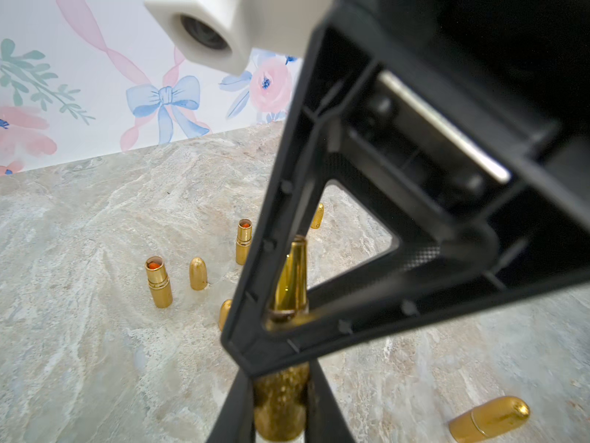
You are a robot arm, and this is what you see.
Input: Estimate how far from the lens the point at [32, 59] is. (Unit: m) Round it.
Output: It's 0.33 m away.
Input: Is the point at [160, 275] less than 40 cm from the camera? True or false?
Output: true
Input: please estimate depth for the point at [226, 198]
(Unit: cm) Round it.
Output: I'd estimate 41 cm.
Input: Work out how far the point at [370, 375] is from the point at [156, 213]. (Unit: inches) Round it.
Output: I'd say 13 in.
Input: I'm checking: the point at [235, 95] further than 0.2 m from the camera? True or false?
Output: true
